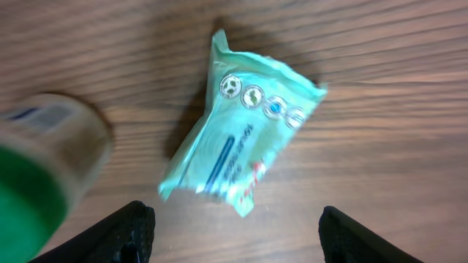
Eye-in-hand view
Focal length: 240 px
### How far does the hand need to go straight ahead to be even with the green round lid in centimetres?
~1.2 centimetres

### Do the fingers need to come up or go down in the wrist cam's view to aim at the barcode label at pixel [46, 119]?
Up

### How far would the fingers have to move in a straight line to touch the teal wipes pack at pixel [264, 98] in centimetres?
~7.6 centimetres

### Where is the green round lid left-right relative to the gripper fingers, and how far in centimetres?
Left 9.2 centimetres

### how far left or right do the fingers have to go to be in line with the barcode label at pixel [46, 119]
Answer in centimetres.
Left 10.7 centimetres

